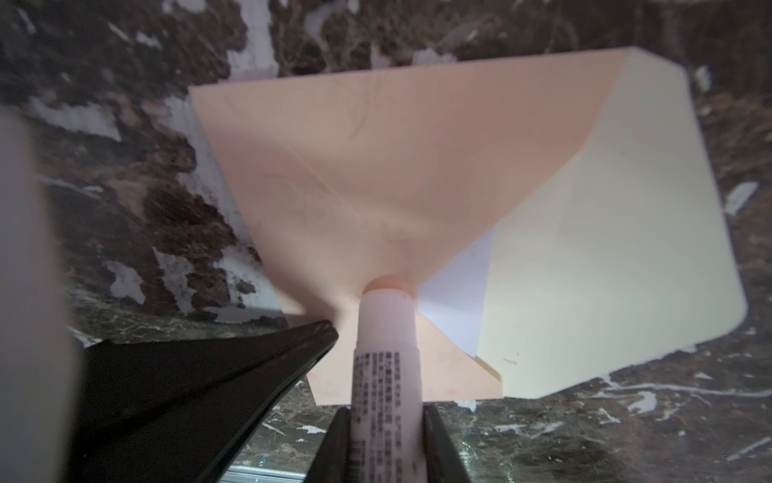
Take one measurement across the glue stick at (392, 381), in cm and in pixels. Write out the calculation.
Actual span ≈ 2.3 cm
Opposite edges: (352, 381), (421, 381)
Span in the image = 421 − 352 = 69 px
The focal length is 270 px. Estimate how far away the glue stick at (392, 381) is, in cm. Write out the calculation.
Depth = focal length × actual span ÷ span in the image = 270 × 2.3 ÷ 69 = 9.0 cm
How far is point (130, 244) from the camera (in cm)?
10.6
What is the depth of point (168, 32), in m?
0.069
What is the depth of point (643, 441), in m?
0.188
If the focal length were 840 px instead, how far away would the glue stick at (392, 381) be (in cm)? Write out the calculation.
Depth = focal length × actual span ÷ span in the image = 840 × 2.3 ÷ 69 = 28.0 cm
